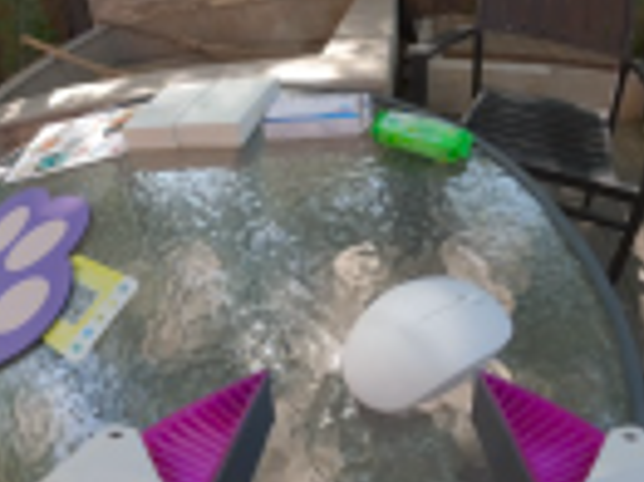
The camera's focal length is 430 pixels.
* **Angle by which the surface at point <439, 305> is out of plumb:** 84°
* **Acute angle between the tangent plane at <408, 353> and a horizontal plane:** 29°
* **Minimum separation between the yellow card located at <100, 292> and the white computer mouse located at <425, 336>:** 16.2 cm
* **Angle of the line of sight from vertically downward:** 48°
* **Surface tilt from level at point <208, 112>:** 2°
